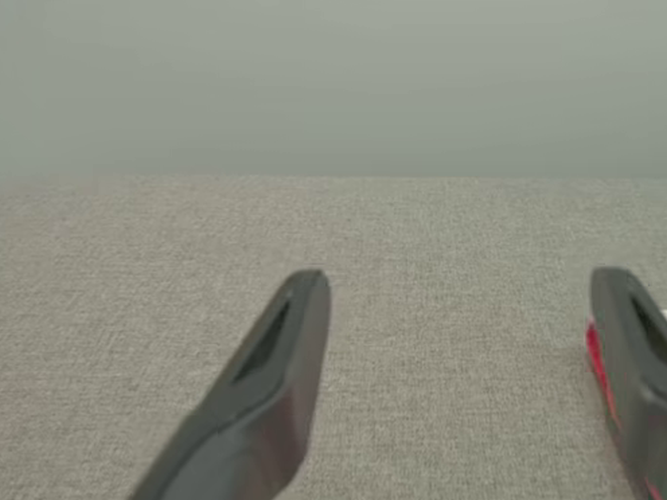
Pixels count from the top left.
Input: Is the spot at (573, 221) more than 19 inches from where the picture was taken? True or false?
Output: false
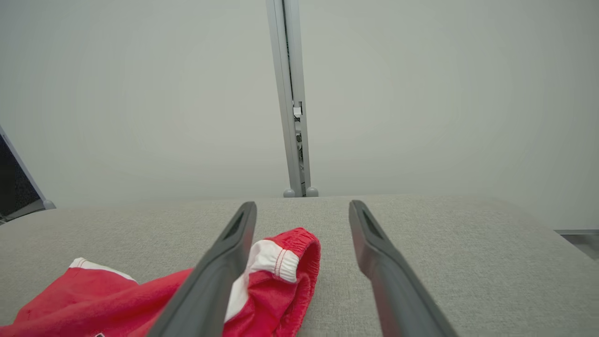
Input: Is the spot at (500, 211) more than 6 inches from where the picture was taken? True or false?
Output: true
